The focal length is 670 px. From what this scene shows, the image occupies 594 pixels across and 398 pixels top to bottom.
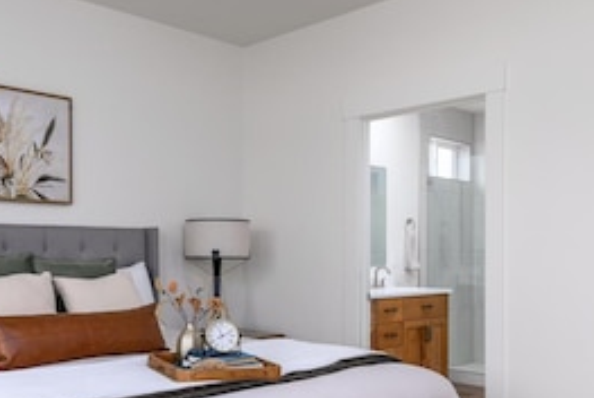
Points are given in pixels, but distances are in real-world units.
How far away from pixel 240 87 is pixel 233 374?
313 centimetres

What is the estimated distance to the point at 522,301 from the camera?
369 centimetres

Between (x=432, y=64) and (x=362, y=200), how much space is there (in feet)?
2.89

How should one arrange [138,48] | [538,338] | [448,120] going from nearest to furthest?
[538,338] < [138,48] < [448,120]

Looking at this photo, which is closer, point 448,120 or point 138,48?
point 138,48

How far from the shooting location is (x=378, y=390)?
7.92 feet

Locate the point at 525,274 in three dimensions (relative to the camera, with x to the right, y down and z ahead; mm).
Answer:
(1099, 395, 3687)

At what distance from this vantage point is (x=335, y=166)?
443 cm

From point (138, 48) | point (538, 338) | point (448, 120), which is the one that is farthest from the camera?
point (448, 120)

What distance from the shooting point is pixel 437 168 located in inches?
263

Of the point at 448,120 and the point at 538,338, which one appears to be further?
the point at 448,120

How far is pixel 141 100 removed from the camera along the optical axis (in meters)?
4.27

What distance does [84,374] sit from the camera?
218 cm

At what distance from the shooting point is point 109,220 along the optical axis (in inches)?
158

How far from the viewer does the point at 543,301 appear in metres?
3.63

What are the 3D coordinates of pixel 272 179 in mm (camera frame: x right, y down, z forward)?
(-205, -128, 4789)

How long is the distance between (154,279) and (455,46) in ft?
7.00

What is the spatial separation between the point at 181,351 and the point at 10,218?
1641mm

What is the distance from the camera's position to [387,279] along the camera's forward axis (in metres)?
5.99

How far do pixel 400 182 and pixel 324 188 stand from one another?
194 centimetres

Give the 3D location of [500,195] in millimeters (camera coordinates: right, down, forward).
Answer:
(1001, -4, 3786)

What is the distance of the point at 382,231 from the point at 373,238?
15 cm
